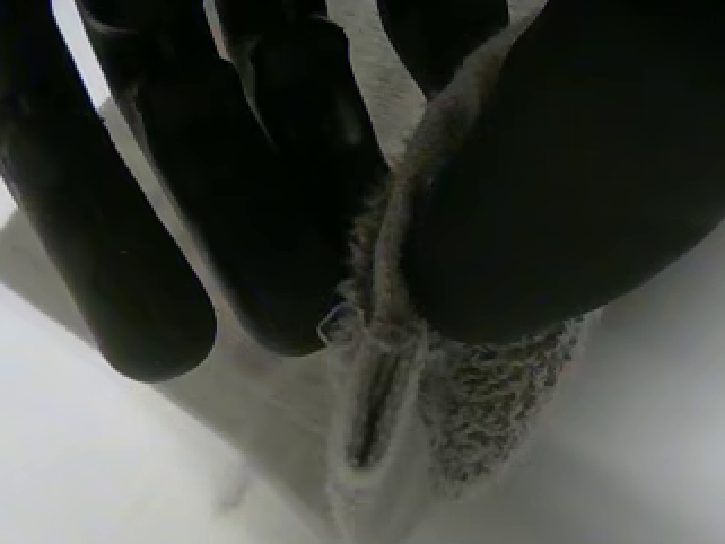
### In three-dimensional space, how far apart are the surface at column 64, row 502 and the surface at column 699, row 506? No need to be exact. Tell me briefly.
Just about 22 cm.

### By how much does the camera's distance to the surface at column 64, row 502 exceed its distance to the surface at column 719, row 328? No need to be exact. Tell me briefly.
Roughly 8 cm.

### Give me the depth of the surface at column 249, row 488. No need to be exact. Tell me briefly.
It's about 27 cm away.

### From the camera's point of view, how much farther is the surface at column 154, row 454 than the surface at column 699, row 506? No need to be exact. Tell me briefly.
Depth difference is 10 cm.

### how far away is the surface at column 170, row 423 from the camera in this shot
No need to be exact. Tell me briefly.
I'd estimate 30 cm.

